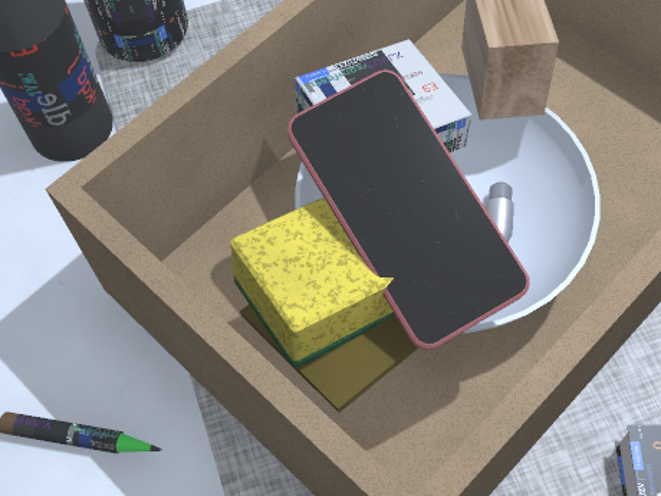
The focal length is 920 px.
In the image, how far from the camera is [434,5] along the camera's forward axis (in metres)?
0.66

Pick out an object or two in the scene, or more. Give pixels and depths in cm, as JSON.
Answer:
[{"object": "plug", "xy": [502, 207], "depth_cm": 57.4}, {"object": "phone", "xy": [407, 209], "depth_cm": 47.9}]

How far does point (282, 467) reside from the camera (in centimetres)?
52.6

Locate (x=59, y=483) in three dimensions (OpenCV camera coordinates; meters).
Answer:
(-0.157, 0.137, 0.530)

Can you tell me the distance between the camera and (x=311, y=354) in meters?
0.48

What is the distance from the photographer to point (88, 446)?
0.53 m

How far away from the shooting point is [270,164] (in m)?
0.62

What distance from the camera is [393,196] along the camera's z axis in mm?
481

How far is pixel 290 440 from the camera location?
1.474ft

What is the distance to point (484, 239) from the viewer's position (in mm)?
477

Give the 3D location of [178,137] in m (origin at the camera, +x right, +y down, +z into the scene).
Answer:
(-0.086, -0.063, 0.520)

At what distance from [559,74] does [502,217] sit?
0.464 feet

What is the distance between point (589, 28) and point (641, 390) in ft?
0.87
